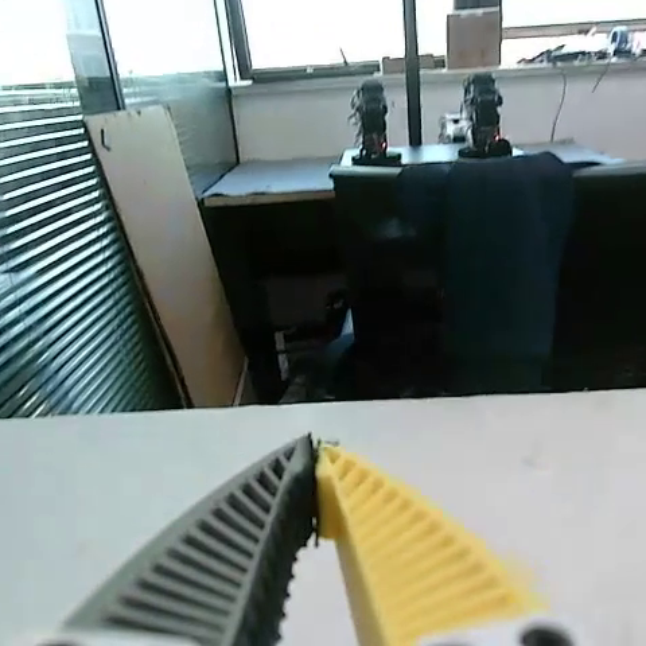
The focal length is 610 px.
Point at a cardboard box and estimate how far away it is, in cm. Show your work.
Position in the image: (471, 27)
Endpoints: (447, 38), (499, 38)
Apparent size = 499 − 447 = 52 px
Real size ≈ 23.9 cm
Distance from the camera = focal length × real size / apparent size = 610 × 23.9 / 52 = 280.4 cm
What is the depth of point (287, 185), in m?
2.47
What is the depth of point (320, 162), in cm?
297.7
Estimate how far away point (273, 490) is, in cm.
10.9
